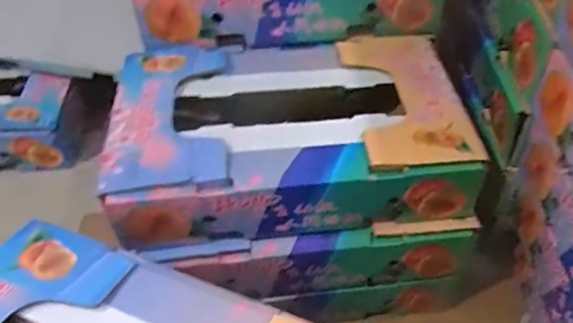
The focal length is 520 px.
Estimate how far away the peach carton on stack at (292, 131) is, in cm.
62.6
